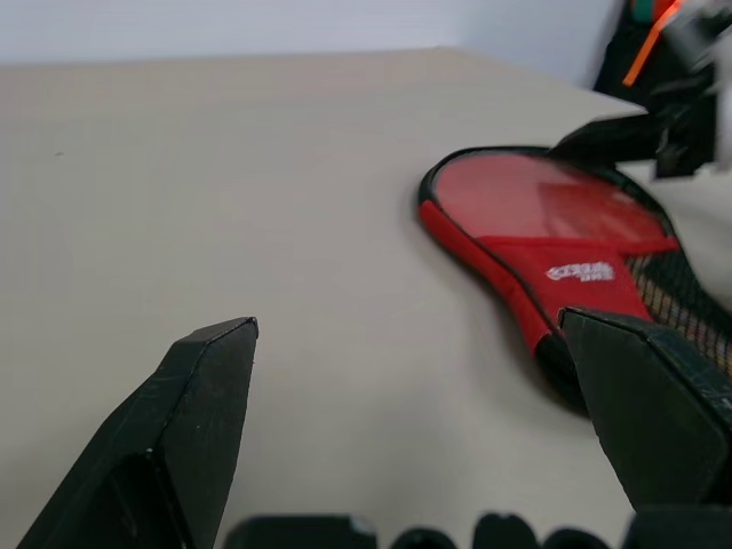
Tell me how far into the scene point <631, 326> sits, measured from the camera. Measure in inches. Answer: about 3.1 in
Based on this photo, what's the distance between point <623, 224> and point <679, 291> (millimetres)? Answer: about 59 mm
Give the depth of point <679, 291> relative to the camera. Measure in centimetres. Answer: about 25.1 cm
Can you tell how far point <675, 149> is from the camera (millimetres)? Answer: about 293 mm
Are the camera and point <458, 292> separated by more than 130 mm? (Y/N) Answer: Y
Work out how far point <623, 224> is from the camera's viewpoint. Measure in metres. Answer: about 0.291 m
